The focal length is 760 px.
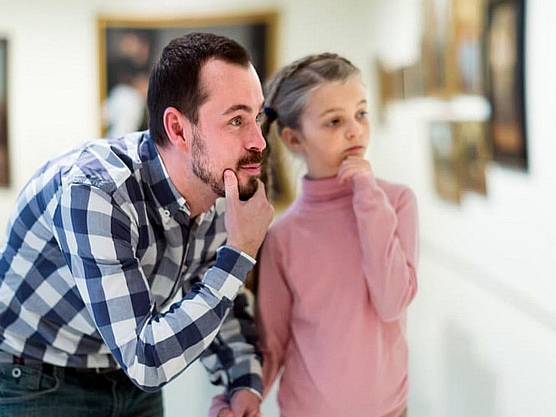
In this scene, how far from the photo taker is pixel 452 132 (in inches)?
67.0

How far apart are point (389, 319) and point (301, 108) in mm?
350

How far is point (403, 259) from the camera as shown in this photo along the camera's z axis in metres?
1.14

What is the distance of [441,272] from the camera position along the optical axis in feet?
5.64

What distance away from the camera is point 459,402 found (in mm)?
1703

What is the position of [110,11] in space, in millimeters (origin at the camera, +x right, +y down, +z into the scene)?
(-354, -418, 1618)

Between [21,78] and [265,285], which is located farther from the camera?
[21,78]

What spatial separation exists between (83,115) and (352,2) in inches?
25.6

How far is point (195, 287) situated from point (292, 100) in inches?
13.2

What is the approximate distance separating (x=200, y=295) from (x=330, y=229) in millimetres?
272

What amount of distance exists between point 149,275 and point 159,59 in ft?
1.04

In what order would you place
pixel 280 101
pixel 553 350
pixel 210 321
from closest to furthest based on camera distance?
pixel 210 321 → pixel 280 101 → pixel 553 350

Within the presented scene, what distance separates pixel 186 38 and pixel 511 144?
843mm

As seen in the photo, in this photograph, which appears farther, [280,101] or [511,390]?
[511,390]

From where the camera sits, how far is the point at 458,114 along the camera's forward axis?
169 cm

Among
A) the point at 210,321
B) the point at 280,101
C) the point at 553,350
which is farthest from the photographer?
the point at 553,350

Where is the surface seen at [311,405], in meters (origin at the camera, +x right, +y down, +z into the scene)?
(0.05, 0.31, 1.19)

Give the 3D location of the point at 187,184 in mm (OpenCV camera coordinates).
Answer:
(-131, -35, 1099)

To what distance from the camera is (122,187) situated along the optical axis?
106cm

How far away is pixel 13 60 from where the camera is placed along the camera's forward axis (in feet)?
5.20

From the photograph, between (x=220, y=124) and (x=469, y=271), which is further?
(x=469, y=271)

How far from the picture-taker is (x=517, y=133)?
5.25 ft

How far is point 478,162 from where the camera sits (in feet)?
5.49
